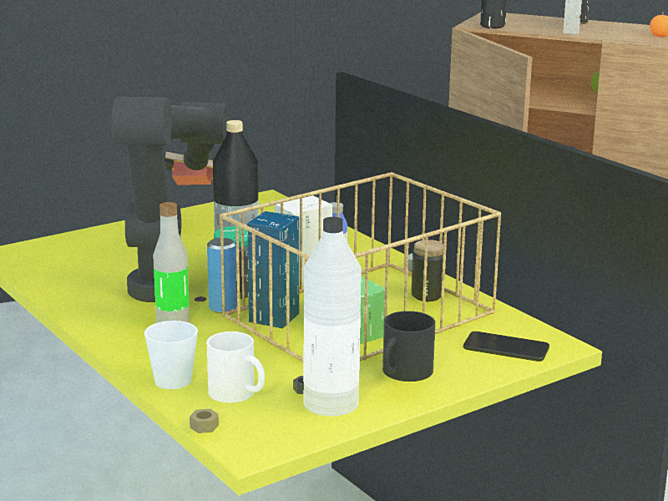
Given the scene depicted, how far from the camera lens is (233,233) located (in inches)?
92.22

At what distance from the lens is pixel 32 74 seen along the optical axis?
4172 mm

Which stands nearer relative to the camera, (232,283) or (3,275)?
(232,283)

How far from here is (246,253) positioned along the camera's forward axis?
2.318 meters

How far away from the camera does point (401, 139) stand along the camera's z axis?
2.827 meters

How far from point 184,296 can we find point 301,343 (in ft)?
0.746

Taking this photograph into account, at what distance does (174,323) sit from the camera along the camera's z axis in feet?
6.690

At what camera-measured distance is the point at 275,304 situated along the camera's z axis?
2.217 m

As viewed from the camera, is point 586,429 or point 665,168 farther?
point 665,168

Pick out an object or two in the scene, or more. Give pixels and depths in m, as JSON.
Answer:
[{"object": "box", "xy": [283, 234], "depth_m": 2.165}, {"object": "can", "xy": [216, 275], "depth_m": 2.257}]

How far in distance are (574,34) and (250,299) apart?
1.790m

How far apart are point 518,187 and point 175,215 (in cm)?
76.1

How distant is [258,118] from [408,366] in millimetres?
2625

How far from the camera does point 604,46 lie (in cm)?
354.0

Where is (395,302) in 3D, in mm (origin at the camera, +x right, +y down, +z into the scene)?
(117, 99, 2343)

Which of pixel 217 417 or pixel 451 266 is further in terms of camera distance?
pixel 451 266

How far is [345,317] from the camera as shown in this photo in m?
1.872

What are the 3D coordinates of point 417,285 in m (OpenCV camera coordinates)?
(0.158, 0.066, 2.340)
